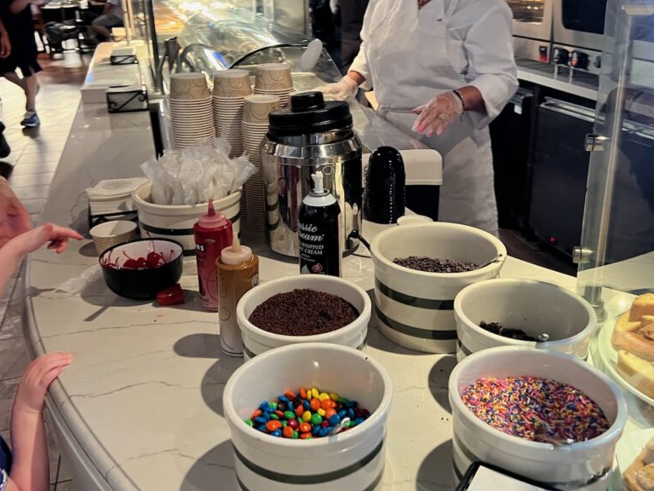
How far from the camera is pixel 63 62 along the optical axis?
11019mm

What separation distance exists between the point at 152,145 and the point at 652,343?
6.25 feet

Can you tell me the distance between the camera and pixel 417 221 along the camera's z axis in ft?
4.71

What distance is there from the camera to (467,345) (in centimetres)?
95

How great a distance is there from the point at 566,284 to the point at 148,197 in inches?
36.4

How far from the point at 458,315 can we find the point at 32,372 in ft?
2.12

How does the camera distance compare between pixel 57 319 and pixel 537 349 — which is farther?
pixel 57 319

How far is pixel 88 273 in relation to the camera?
1.41 m

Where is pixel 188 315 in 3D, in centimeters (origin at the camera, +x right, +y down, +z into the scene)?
(-27, 13, 124)

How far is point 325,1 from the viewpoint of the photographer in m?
9.31

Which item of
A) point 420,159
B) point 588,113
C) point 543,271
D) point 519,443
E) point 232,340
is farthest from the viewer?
point 588,113

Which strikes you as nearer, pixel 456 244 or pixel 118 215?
pixel 456 244

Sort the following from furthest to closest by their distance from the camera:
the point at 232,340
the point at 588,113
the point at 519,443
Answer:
the point at 588,113 > the point at 232,340 > the point at 519,443

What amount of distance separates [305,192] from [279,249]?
172 mm

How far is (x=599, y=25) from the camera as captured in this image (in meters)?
2.95

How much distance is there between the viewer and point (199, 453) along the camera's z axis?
88cm

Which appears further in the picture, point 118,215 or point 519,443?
point 118,215

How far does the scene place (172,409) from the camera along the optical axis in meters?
0.97

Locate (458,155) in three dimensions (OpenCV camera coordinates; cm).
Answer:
(48, -32, 227)

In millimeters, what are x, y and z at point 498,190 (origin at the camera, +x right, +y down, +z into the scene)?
(1057, -339, 3874)

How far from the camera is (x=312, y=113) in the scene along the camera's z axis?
4.35 feet

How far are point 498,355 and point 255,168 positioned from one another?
0.80 metres

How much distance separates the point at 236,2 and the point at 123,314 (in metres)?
2.57
